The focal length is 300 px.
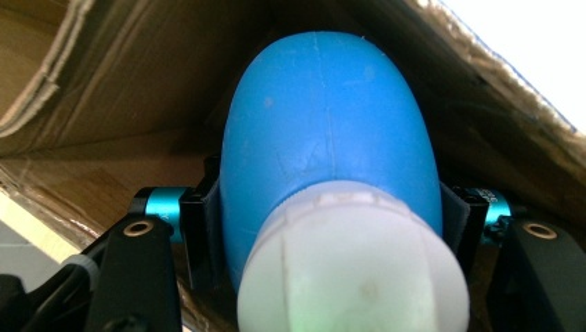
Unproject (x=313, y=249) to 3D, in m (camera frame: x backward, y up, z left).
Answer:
(-0.062, -0.017, -0.004)

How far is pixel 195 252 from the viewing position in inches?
3.52

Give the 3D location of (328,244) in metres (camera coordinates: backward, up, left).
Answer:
(-0.062, -0.016, -0.008)

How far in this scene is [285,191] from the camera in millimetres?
82

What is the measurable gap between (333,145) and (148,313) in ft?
0.19

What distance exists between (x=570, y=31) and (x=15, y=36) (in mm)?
287

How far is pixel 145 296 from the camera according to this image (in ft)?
0.20

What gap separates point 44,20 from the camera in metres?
0.16

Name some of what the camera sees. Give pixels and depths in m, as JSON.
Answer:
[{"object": "bottle", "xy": [332, 139], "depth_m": 0.084}]

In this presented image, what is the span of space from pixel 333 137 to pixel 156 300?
58 mm

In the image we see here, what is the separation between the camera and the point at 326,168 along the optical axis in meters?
0.08

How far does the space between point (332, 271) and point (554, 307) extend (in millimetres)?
41

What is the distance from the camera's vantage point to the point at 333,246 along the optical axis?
6.2 centimetres

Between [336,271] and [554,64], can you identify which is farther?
[554,64]

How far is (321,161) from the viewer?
83 millimetres

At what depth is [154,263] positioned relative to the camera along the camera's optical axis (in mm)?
69
